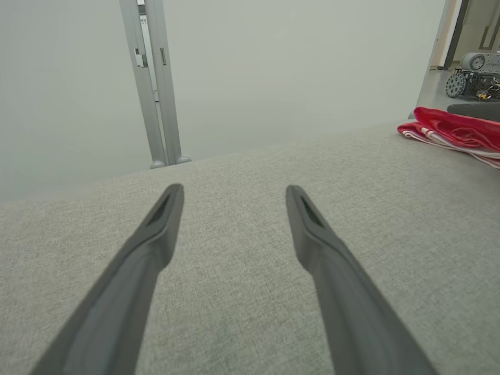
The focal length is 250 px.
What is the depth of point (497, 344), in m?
0.133
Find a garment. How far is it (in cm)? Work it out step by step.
Position in the image: (475, 137)
Edges: (474, 157), (487, 120)
Apparent size = √((487 − 474)² + (157 − 120)²) = 39 px
Real size ≈ 5.0 cm
Depth = focal length × real size / apparent size = 250 × 5.0 / 39 = 32.1 cm
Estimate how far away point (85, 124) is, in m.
0.566
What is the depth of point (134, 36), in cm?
52.7
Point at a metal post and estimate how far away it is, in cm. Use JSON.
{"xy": [154, 84], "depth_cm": 58.4}
